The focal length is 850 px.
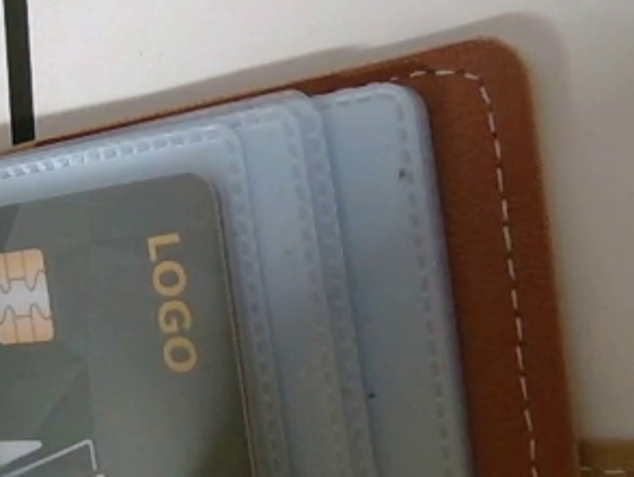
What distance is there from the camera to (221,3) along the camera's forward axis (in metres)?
0.099

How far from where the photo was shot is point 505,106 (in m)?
0.086

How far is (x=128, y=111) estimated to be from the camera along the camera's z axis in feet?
0.343

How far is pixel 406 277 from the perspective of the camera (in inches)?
3.37

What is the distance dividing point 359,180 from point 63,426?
0.045 metres

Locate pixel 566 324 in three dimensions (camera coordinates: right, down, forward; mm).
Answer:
(25, 9, 88)

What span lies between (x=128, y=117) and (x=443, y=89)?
0.039 meters

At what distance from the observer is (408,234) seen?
8.6 cm

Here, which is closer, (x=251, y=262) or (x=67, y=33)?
(x=251, y=262)

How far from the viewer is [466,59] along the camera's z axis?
0.289 ft

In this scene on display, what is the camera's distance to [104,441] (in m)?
0.094

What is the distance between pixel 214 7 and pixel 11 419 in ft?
0.179

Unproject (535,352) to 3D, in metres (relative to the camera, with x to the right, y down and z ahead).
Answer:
(0.021, 0.011, 0.086)

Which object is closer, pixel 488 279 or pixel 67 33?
pixel 488 279

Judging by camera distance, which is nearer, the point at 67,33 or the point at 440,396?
the point at 440,396

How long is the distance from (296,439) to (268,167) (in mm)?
28

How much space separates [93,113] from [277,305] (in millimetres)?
39

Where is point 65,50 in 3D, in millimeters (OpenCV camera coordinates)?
(-32, -24, 107)

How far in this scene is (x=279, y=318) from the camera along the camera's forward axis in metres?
0.086

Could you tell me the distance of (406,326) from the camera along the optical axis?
0.085 metres
